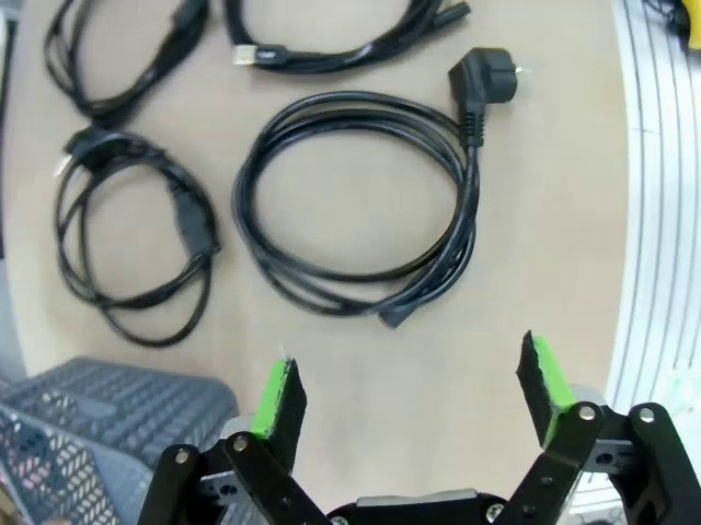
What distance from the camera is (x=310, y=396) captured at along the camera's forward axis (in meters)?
0.29

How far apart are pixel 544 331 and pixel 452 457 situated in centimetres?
12.3

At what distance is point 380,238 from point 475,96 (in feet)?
0.37

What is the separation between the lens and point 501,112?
241mm

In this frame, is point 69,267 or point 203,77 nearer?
point 203,77

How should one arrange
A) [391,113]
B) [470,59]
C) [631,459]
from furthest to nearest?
[391,113] → [470,59] → [631,459]

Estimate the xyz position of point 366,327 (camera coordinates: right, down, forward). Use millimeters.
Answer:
(10, 42, 278)

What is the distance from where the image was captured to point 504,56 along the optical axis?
0.671 ft

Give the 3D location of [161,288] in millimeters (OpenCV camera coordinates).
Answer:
(-147, 15, 283)

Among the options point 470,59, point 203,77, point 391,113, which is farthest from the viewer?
point 203,77

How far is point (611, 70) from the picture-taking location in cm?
22.1

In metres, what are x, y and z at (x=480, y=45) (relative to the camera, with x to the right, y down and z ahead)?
(0.089, -0.154, 0.234)

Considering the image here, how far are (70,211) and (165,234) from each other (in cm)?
9.8

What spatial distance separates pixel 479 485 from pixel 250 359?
0.22m

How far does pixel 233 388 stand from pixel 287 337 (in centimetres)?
6.9

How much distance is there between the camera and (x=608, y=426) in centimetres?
8.7

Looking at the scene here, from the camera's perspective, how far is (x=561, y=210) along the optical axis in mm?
245

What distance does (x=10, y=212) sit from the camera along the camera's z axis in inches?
12.41

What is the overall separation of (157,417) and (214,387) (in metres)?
0.06

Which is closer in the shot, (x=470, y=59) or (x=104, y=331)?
(x=470, y=59)

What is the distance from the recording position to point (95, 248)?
30.2cm

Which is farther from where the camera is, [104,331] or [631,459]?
[104,331]

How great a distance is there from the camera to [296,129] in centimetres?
25.7
